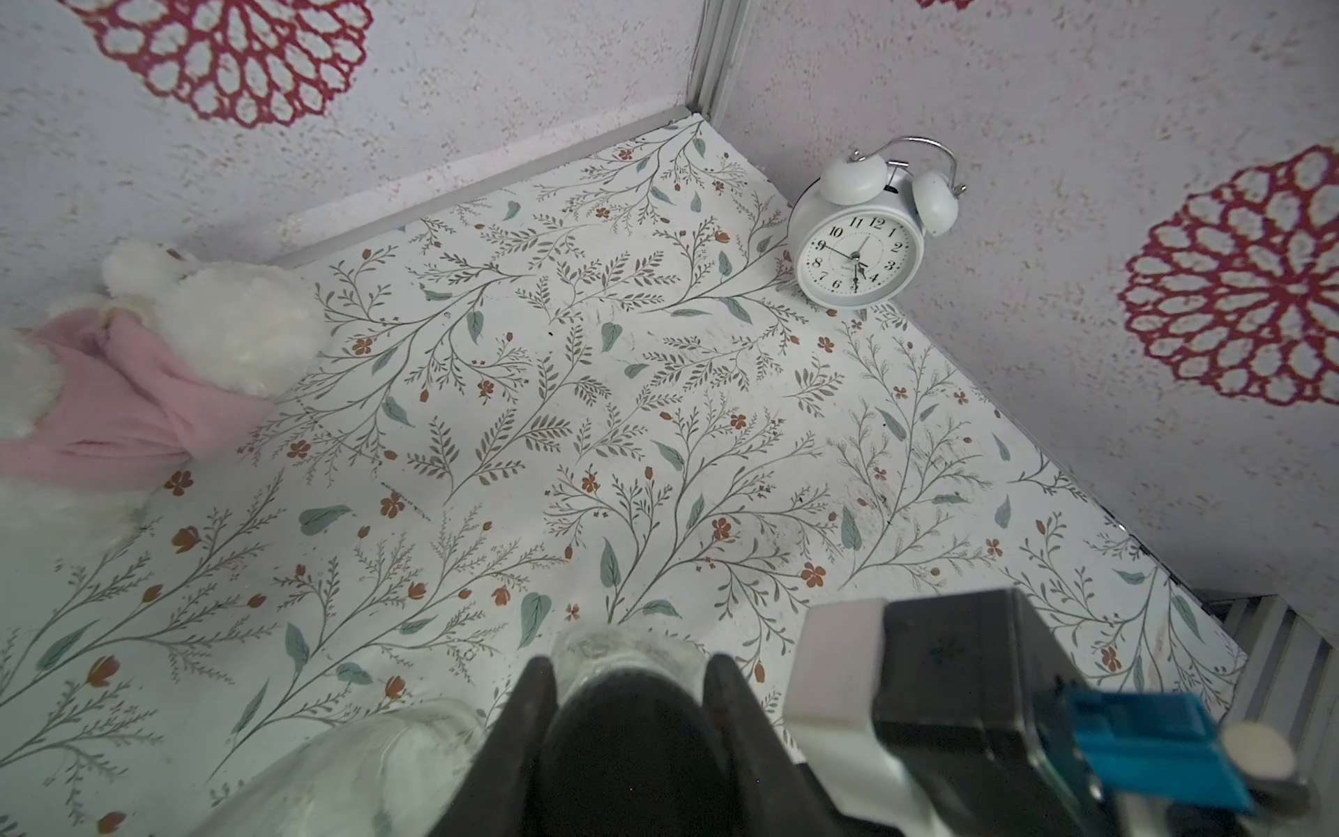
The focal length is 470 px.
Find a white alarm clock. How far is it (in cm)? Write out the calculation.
Pixel: (867, 213)
Endpoints: (820, 178), (922, 255)
Apparent size = sqrt((922 - 820)^2 + (255 - 178)^2) = 128 px
Real size: about 10.6 cm
Depth = focal length * real size / apparent size = 470 * 10.6 / 128 = 38.9 cm
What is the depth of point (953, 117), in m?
0.42
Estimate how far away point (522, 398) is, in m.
0.37
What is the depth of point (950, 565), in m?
0.36
